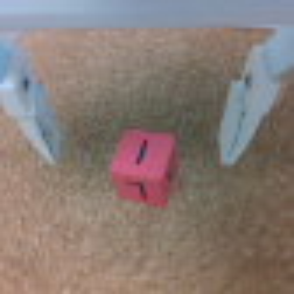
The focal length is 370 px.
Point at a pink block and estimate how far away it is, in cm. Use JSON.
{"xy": [141, 166], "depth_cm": 22.4}
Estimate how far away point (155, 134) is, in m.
0.237
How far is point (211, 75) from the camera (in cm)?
31.6
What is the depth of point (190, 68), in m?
0.324
